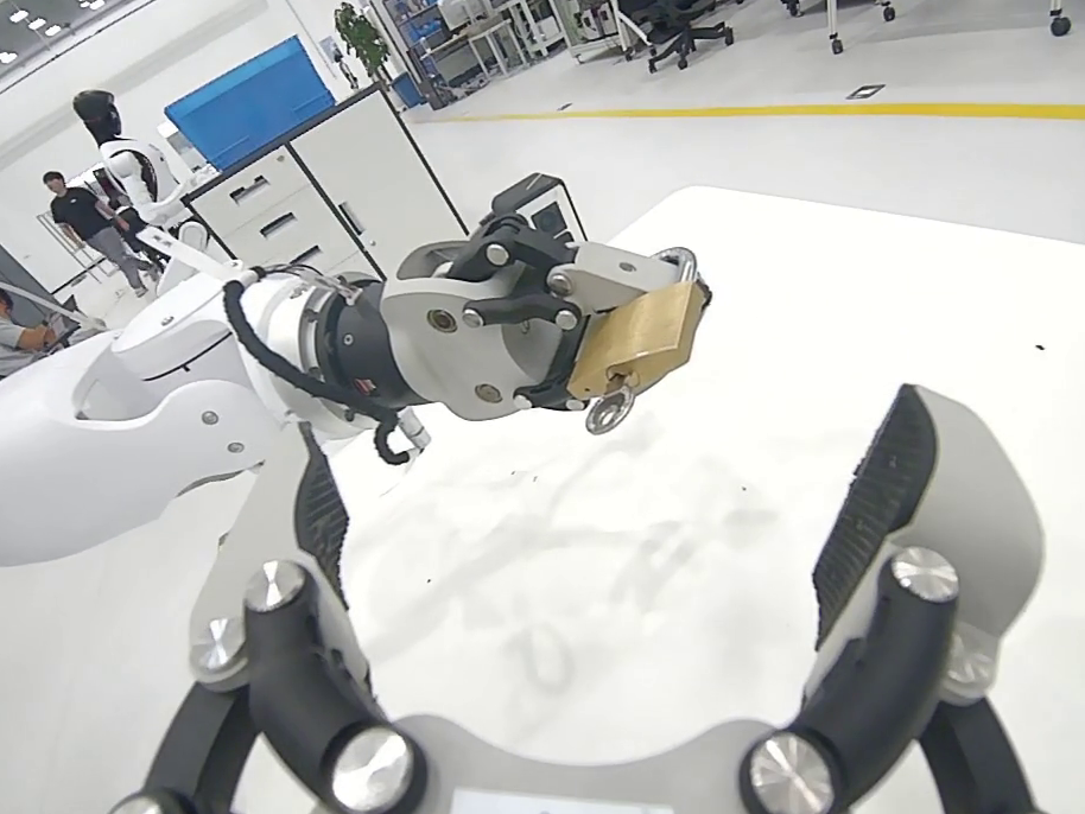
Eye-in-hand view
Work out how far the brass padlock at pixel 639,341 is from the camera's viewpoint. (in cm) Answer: 19.2 cm
